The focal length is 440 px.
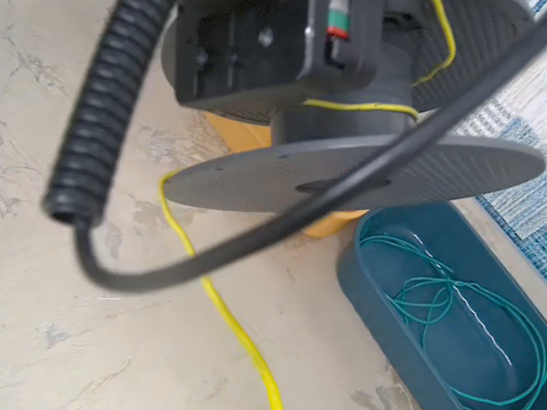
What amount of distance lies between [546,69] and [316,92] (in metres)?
0.55

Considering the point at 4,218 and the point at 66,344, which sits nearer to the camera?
the point at 66,344

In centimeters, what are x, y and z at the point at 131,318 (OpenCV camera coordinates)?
(-12.2, 9.3, 37.9)

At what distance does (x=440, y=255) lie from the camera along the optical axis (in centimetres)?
51.9

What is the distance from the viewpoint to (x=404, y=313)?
465 mm

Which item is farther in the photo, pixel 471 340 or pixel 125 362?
pixel 471 340

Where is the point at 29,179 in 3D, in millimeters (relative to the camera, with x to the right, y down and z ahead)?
(-226, -21, 414)

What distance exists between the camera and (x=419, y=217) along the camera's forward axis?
0.52 metres

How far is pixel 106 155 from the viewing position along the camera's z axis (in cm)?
7.8

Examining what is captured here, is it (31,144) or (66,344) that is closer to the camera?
(66,344)

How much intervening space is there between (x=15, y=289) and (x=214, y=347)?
6.67 inches

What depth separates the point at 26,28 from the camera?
0.51 m

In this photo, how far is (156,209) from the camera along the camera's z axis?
0.44 m

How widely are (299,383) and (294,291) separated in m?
0.09

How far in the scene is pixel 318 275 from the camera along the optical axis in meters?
0.47

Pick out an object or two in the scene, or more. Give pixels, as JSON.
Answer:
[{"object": "teal-green cable", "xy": [451, 282]}, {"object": "yellow cable", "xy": [240, 334]}]

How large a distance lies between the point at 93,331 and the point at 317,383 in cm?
20.3

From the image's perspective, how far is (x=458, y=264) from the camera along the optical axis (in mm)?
505
